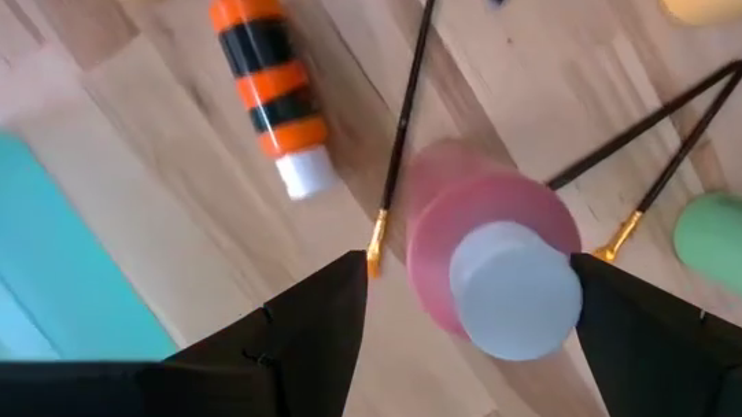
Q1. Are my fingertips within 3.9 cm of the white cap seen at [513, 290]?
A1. yes

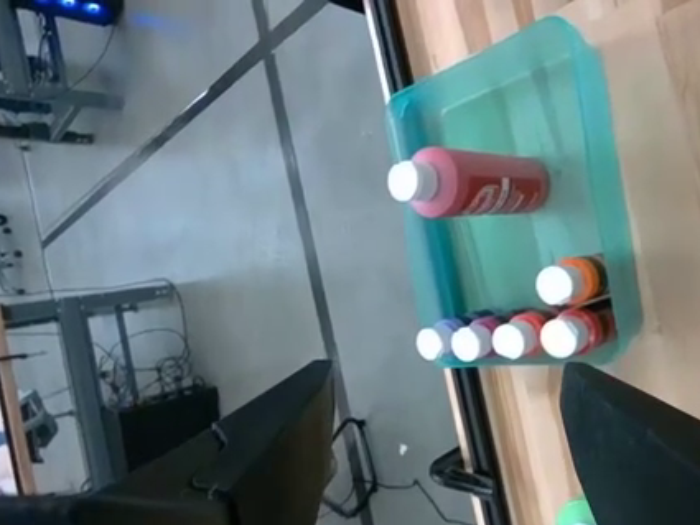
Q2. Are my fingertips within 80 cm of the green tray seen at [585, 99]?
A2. yes

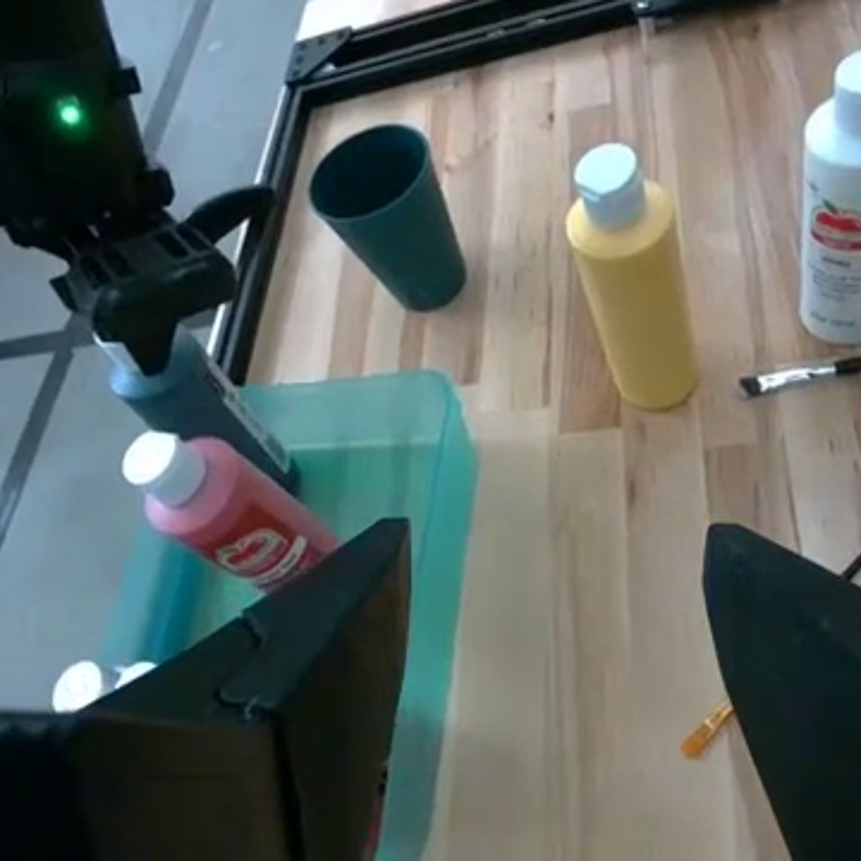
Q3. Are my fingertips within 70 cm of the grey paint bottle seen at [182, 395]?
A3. yes

